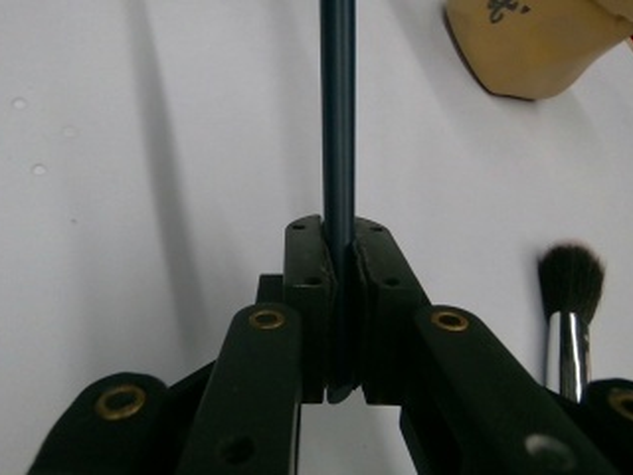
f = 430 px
the thin dark brush seen at (337, 119) camera range	3.1 inches.
larger camera distance pixel (602, 400) or pixel (313, 185)	Pixel (313, 185).
more distant: pixel (582, 355) or pixel (578, 109)	Pixel (578, 109).
camera-to-pixel (428, 339) distance	2.6 inches.
spatial distance pixel (602, 400) to the thin dark brush seen at (337, 119)	2.3 inches.
depth at pixel (315, 145)	6.3 inches.
camera depth of pixel (20, 54)	4.8 inches.
